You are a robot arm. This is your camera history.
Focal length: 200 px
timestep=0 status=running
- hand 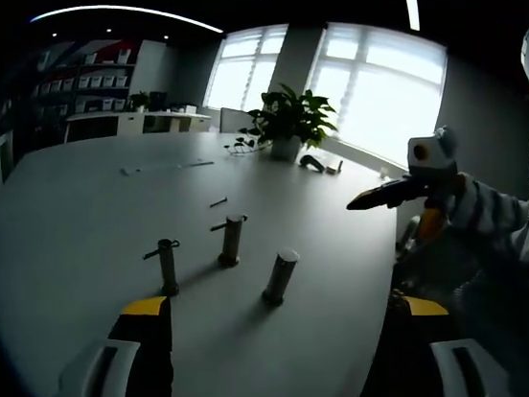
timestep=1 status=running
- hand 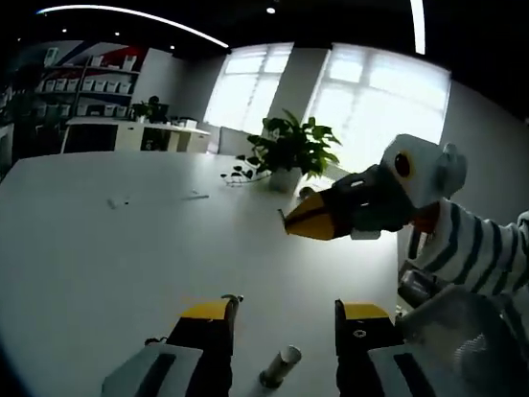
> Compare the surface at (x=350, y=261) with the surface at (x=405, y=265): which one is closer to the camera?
The surface at (x=350, y=261)
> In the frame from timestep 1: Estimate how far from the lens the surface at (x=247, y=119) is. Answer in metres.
About 3.339m
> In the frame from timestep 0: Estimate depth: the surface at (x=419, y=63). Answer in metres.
About 1.542m
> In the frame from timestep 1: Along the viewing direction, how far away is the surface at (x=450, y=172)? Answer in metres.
About 0.126m
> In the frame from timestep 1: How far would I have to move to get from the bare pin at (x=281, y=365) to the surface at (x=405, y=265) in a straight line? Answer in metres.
About 1.311m
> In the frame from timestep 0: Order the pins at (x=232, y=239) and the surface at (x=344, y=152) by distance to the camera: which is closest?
The pins at (x=232, y=239)
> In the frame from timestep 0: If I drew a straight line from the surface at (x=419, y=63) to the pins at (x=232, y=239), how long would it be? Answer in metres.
About 2.892m
